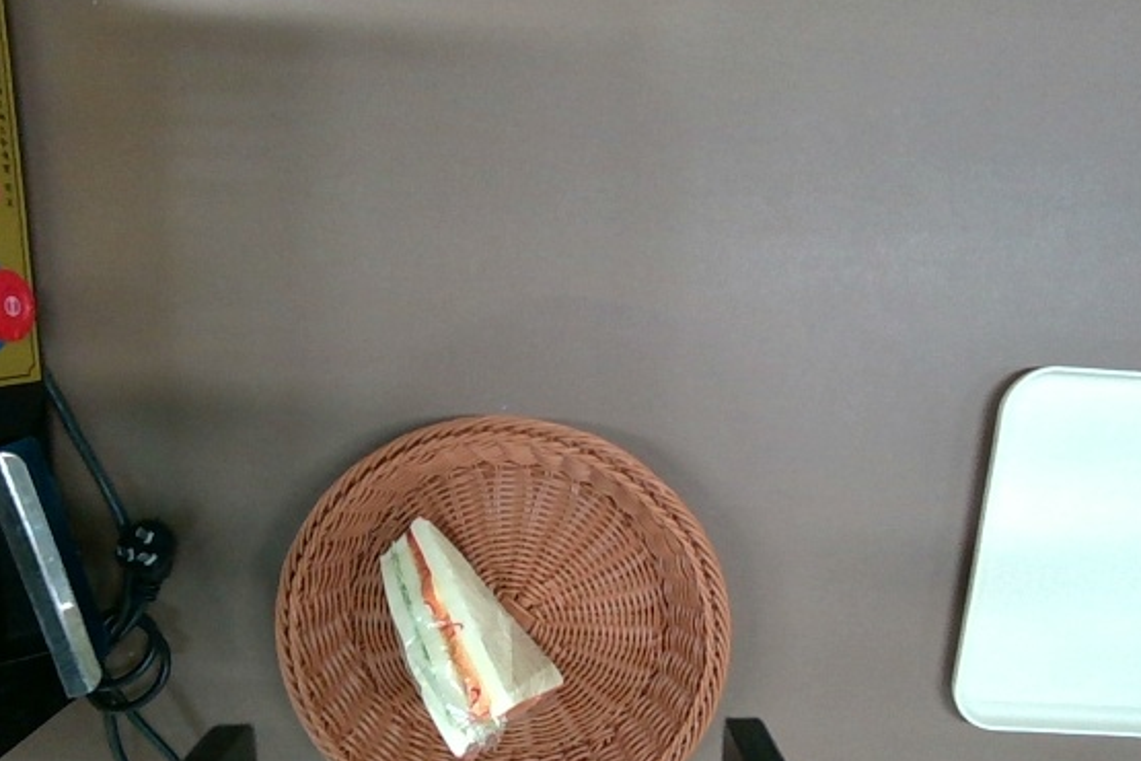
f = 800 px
Which would hide a larger part of the camera image when carried close to the lens, the sandwich or the basket @ (x=595, y=556)?
the basket
If a label said the sandwich is shorter than the basket @ (x=595, y=556), would the label be inaccurate?
no
